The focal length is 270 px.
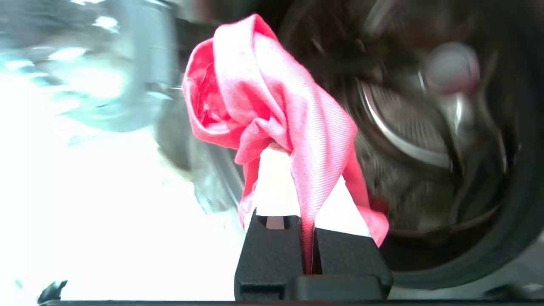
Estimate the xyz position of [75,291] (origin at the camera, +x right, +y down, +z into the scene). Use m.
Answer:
(-0.499, 0.356, 0.687)

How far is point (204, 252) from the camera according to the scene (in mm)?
791

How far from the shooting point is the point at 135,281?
2.354 ft

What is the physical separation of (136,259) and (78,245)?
17.5 centimetres

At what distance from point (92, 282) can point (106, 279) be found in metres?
0.032

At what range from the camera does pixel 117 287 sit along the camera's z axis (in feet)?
2.305

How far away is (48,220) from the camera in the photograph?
0.793m

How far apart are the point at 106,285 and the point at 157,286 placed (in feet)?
0.420

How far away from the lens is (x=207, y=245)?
2.641ft

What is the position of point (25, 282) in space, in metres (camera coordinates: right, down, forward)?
(-0.632, 0.336, 0.696)

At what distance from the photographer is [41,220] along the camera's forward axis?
79.5 centimetres

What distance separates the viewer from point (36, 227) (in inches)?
31.07

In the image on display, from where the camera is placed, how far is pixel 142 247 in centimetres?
77.9

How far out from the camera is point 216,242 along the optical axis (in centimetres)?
80.8

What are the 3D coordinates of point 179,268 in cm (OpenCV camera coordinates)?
(-25.8, 32.3, 75.3)
